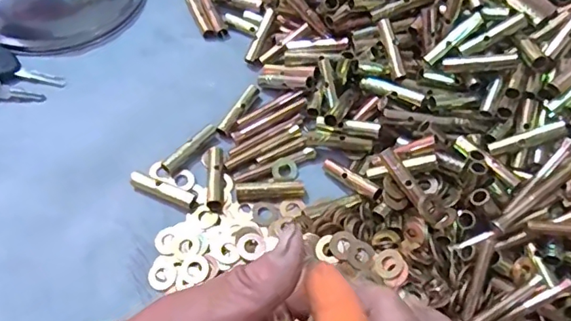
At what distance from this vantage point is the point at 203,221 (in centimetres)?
31.9

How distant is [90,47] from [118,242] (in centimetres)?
16.2

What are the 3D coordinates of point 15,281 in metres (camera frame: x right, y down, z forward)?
(-0.153, 0.068, 0.292)

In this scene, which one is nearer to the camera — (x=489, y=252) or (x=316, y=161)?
(x=489, y=252)

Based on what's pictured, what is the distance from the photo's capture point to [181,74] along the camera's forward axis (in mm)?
374

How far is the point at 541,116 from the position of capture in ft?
1.035

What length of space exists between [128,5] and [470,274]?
0.316m

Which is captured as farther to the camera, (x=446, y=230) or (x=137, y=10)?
(x=137, y=10)

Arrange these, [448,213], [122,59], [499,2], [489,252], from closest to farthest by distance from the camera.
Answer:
[489,252] → [448,213] → [499,2] → [122,59]

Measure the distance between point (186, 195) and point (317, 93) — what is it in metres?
0.111

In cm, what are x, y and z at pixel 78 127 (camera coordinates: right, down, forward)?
(-14.0, -2.2, 34.9)

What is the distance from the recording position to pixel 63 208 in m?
0.316

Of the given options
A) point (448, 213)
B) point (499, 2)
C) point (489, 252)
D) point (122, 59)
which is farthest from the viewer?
point (122, 59)

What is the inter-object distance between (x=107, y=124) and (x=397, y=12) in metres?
0.211

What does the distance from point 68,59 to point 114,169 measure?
108 mm

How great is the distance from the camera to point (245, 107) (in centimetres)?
35.7

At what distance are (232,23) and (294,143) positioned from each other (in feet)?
0.393

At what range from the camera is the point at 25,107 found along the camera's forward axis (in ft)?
1.179

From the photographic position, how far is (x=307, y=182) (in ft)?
1.101

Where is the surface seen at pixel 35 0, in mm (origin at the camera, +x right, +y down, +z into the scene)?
(-183, -117, 379)

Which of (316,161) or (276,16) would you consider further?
(276,16)

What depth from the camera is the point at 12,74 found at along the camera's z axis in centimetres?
36.7

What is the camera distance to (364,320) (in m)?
0.188
